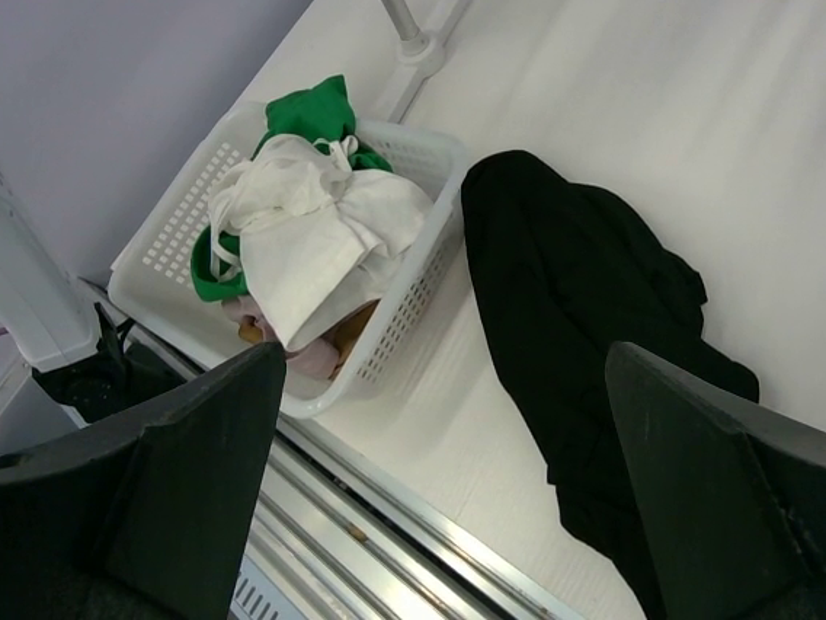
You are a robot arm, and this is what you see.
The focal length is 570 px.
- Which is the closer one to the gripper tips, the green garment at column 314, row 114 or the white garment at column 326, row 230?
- The white garment.
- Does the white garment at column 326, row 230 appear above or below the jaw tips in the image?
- Above.
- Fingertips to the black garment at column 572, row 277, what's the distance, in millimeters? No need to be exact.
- 334 mm.
